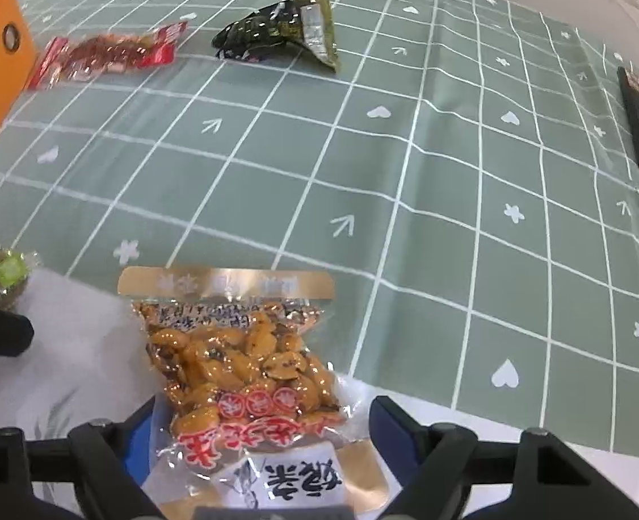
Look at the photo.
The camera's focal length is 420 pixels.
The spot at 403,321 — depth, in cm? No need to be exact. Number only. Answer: 19
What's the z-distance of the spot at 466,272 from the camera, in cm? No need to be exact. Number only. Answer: 21
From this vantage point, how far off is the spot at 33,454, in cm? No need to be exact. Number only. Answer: 7
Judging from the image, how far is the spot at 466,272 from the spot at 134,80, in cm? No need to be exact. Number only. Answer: 26
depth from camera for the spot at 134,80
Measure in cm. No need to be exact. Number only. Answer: 28
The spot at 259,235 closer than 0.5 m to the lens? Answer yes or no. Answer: yes
